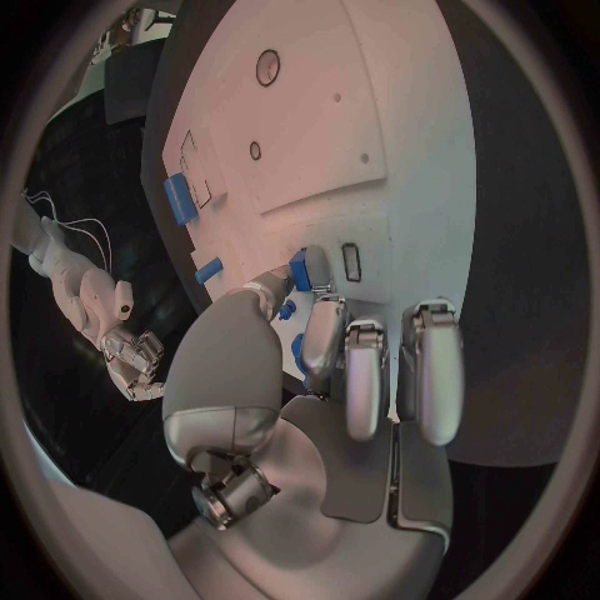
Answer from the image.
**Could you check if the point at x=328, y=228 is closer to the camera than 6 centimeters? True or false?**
False.

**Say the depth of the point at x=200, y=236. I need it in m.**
0.244 meters.

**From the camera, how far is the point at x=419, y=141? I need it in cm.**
6.1 centimeters.

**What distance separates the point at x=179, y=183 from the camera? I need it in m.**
0.180 meters.

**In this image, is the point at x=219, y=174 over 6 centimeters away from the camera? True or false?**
True.

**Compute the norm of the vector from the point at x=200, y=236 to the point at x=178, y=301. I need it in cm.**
100.9 centimeters.

